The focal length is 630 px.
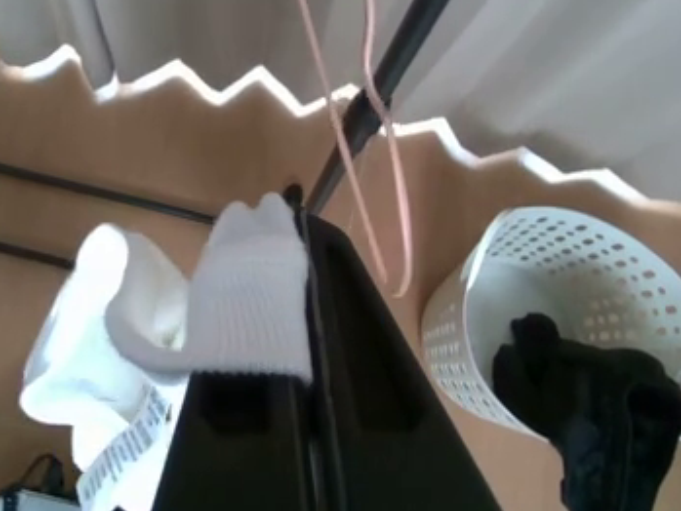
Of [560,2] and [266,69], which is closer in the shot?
[560,2]

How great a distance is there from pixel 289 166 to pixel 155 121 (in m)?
0.310

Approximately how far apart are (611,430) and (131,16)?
1.045 meters

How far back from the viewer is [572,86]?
3.736 ft

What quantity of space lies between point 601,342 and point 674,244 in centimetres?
35.8

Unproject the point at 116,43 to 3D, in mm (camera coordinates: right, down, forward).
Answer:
(-431, -410, 1181)

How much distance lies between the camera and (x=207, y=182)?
1.342 metres

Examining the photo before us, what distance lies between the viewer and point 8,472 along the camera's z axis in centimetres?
113.8

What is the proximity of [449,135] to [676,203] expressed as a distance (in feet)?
1.756

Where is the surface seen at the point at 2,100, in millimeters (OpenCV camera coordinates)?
(-727, -338, 1284)

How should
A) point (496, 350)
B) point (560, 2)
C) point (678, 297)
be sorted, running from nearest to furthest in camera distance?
point (560, 2) → point (678, 297) → point (496, 350)

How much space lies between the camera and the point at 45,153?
4.201 feet

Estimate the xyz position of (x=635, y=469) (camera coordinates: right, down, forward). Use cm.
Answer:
(43.2, 31.9, 101.3)

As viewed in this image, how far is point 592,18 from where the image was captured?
3.217 feet

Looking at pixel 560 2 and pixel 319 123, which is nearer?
pixel 560 2

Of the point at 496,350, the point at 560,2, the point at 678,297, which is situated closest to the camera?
the point at 560,2

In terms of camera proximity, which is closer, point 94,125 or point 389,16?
point 389,16

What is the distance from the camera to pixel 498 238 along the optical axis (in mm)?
1215

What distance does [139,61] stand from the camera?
1270mm

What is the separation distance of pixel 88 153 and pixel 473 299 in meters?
0.877

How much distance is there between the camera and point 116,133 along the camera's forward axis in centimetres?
132.2

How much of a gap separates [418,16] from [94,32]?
2.998 feet

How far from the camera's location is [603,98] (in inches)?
45.97
